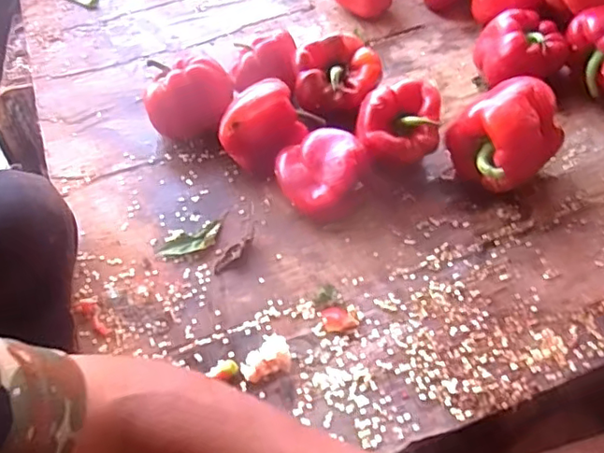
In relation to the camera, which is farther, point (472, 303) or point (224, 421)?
point (472, 303)

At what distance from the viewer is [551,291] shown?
1.803 feet

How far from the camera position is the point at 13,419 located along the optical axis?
229 millimetres

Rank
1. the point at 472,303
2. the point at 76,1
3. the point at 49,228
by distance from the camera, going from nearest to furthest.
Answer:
the point at 49,228 → the point at 472,303 → the point at 76,1

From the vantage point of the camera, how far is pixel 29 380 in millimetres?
246

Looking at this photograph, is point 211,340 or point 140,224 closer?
point 211,340

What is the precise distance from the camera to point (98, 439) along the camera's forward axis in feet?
0.863

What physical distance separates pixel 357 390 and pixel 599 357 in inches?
8.22

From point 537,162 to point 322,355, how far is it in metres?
0.288

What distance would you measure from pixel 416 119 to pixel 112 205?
0.333 meters

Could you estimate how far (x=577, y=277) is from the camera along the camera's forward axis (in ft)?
1.835

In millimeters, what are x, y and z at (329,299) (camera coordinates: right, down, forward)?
(24, 66, 536)

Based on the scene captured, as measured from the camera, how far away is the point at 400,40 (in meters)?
0.775

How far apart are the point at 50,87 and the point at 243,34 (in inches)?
10.89

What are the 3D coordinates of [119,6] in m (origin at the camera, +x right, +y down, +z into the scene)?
(-0.283, -0.342, 0.832)

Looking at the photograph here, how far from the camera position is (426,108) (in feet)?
1.912

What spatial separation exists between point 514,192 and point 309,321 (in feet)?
0.858

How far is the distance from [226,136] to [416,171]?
20.9 cm

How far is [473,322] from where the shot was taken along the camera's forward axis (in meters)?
0.529

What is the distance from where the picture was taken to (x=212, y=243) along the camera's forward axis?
57.0 centimetres

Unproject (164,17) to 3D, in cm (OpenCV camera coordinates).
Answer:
(-20.6, -31.3, 80.9)

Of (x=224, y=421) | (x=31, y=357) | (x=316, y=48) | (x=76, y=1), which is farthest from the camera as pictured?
(x=76, y=1)

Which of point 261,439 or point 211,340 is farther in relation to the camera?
point 211,340
